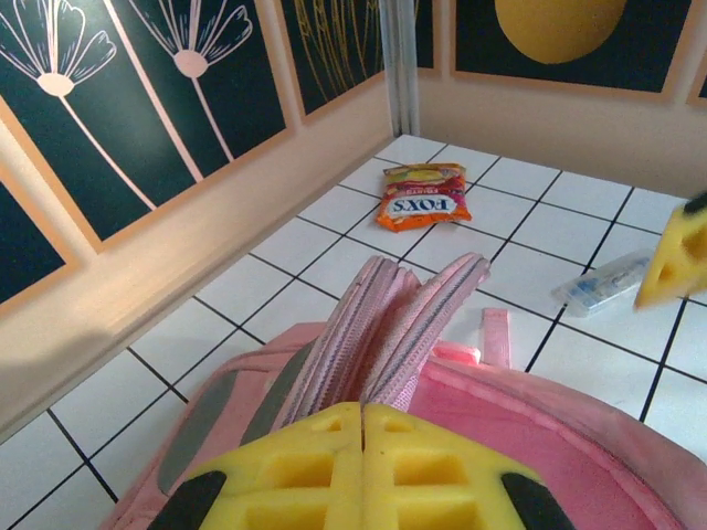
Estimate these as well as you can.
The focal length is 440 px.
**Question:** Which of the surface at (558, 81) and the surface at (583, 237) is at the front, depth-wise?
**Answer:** surface at (583, 237)

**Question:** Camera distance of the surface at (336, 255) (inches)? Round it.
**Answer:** 24

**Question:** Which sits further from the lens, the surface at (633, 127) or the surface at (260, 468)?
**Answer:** surface at (633, 127)

